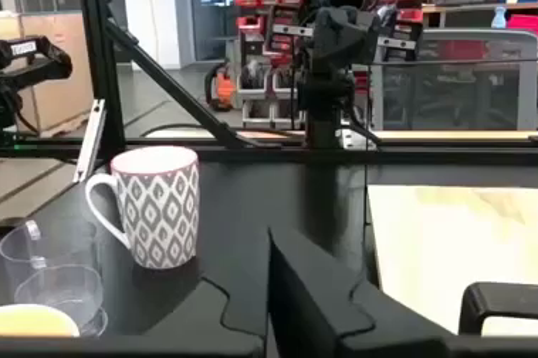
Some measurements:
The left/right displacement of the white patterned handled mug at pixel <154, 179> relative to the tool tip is 7.0 cm to the left.
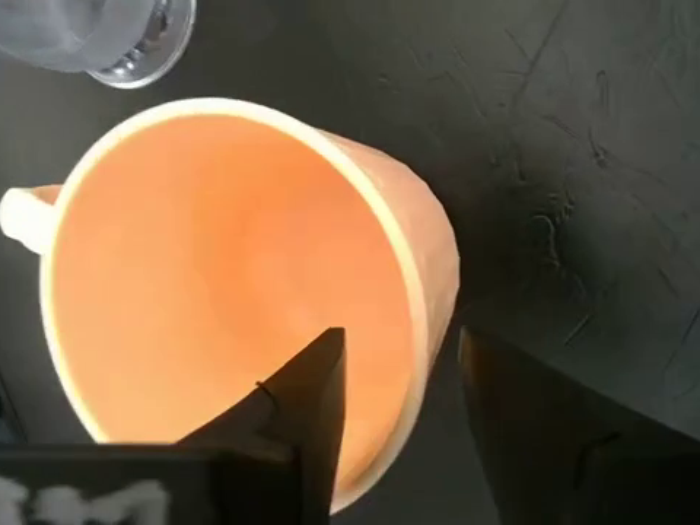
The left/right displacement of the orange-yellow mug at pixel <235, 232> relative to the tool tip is 4.8 cm to the left.
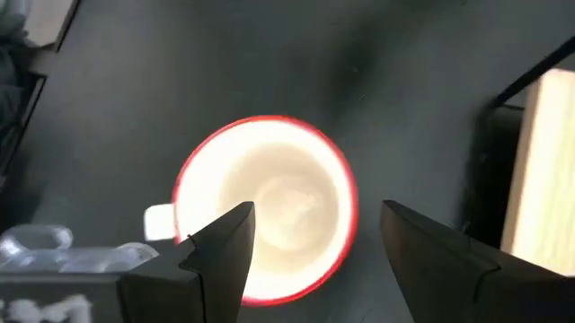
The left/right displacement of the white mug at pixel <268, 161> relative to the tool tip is 2.1 cm to the left.
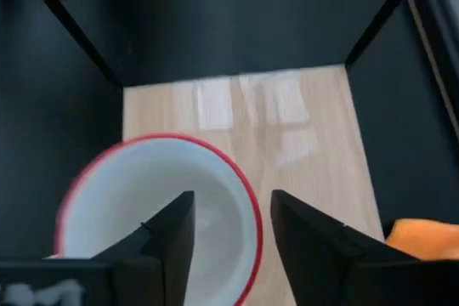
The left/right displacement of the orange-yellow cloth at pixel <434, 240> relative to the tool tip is 17.3 cm to the right.
